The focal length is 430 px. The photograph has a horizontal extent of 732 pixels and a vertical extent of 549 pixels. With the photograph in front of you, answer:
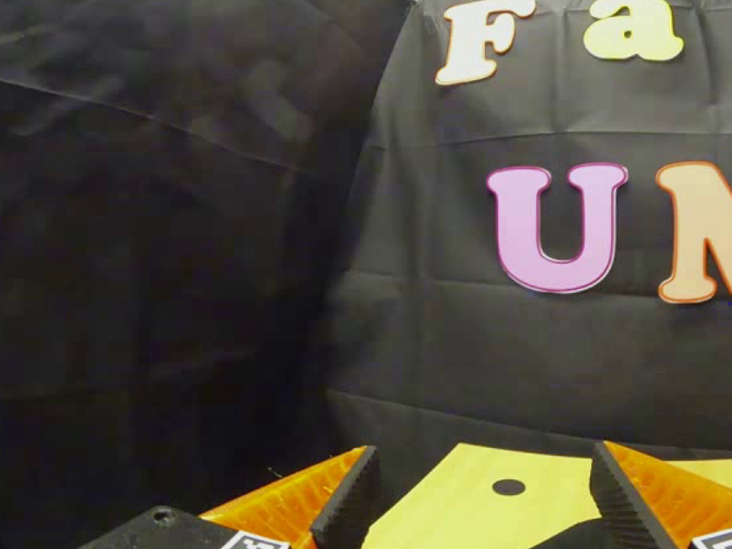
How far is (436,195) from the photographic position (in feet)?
3.260

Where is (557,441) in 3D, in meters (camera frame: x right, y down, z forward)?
(0.389, 0.427, 0.770)

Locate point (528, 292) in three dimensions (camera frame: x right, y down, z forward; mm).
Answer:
(342, 46, 830)

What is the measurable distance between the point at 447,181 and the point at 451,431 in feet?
2.278

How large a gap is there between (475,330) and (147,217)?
28.22 inches

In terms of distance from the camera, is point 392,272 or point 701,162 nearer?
point 701,162

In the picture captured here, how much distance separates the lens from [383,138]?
107.5 centimetres

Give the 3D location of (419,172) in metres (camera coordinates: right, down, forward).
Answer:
(0.130, -0.294, 1.026)

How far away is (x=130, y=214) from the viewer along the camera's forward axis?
19.11 inches

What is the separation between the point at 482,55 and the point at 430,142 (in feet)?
0.981

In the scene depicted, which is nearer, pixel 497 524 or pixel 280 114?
pixel 497 524

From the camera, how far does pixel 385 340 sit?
1.048 meters

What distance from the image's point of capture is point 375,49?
0.974m

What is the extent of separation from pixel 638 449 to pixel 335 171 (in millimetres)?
983

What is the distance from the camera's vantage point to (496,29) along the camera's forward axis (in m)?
0.868

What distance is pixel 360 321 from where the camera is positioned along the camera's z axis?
3.494 ft

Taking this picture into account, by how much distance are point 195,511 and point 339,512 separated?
0.714 meters

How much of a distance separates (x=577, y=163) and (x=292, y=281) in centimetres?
66.8

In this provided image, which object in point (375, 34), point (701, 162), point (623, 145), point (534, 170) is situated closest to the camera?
point (701, 162)

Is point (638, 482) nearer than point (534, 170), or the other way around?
point (638, 482)

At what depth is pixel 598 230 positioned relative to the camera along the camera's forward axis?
28.62 inches

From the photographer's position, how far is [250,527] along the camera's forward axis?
8.5 cm

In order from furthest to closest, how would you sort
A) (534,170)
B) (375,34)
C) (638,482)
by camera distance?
(375,34)
(534,170)
(638,482)
